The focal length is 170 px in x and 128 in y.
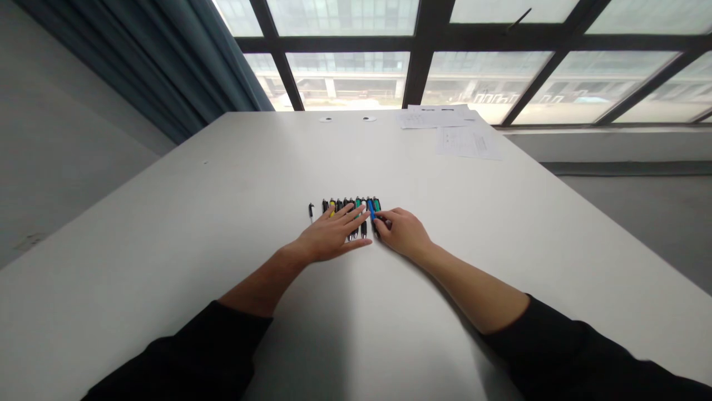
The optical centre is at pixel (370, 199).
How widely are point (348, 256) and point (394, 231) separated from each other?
10.9 centimetres

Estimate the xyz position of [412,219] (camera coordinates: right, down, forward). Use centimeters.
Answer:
(7.6, 4.7, 31.3)

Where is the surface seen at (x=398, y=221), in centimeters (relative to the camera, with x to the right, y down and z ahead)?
(5.0, 5.1, 31.4)

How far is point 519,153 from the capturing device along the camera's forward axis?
58.7 centimetres

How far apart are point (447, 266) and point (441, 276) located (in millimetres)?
22

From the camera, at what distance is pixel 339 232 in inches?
13.18

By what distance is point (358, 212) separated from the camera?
38.7cm

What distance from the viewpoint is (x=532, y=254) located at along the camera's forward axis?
342 millimetres

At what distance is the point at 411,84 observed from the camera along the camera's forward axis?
1.122 m

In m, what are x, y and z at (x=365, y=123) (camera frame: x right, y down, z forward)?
(-0.021, -0.461, 0.788)

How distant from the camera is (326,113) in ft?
2.752

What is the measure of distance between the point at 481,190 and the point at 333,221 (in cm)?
40.2

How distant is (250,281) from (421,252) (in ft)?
0.857

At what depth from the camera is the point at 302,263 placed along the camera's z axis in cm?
28.4

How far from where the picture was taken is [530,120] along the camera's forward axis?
1.548 metres

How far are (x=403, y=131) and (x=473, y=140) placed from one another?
273mm

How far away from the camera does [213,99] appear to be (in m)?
1.005
